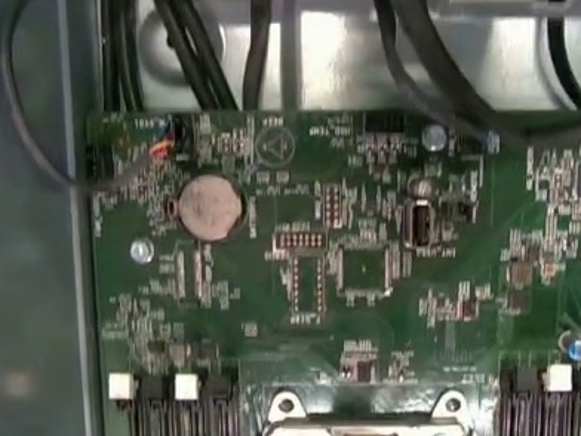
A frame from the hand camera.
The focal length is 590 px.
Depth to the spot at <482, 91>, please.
197 millimetres
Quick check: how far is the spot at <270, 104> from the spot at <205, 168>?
33 millimetres
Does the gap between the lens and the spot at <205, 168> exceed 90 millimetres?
yes
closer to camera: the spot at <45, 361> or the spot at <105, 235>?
the spot at <45, 361>
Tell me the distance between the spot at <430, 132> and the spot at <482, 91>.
28 millimetres
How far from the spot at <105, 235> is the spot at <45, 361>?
45 millimetres
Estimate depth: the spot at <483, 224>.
186 millimetres
